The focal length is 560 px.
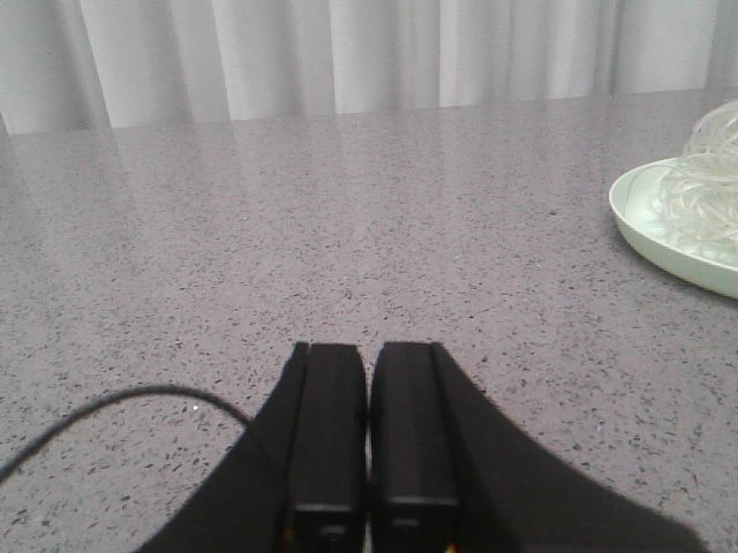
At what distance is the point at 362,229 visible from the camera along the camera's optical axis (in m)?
0.375

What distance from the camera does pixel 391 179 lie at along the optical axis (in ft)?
1.512

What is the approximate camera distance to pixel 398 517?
7.7 cm

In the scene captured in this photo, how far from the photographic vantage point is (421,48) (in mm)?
688

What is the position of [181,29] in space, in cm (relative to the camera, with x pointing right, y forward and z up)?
(-21.9, 66.3, 25.8)

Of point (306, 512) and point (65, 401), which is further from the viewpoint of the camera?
point (65, 401)

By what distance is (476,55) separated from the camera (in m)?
0.667

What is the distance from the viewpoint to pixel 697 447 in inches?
7.49

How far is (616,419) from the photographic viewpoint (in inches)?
8.05

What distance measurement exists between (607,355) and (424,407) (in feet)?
0.556

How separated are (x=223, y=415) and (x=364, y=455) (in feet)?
0.501

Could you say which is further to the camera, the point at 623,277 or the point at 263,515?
the point at 623,277

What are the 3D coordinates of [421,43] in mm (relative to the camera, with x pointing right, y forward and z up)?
(62, 685, 251)

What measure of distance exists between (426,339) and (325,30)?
508 mm

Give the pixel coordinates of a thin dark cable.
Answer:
(105,403)

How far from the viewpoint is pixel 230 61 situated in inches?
26.54

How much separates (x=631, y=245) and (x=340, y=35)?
0.455 meters

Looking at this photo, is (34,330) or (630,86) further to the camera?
(630,86)
